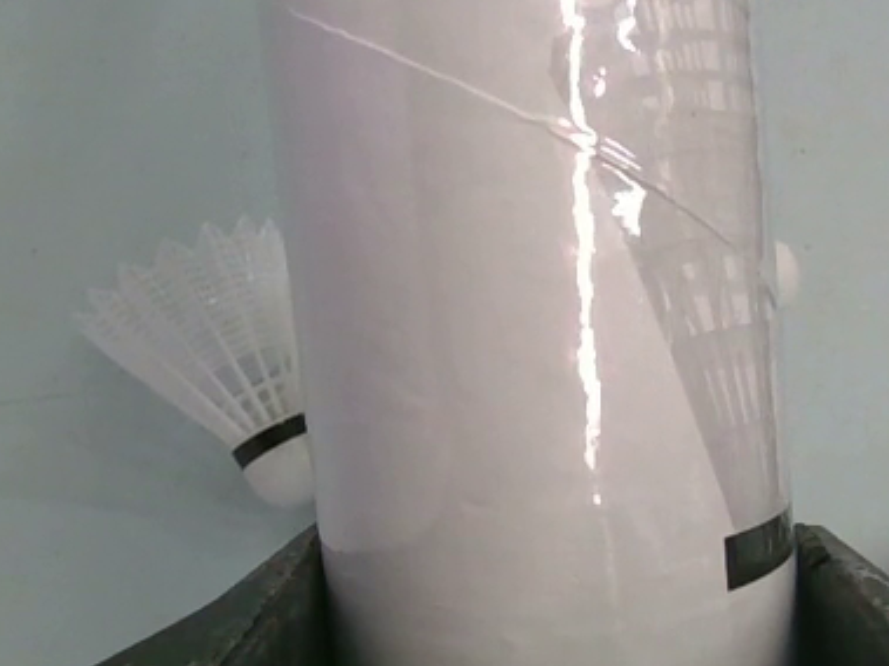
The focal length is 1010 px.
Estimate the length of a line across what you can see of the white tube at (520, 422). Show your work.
Actual span ≈ 5.5 cm
Edge pixels: (316, 439), (776, 401)
Span in the image = √((776 − 316)² + (439 − 401)²) = 462 px
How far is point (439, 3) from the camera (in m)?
0.10
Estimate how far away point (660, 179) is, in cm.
11.0
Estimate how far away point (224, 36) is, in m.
0.35
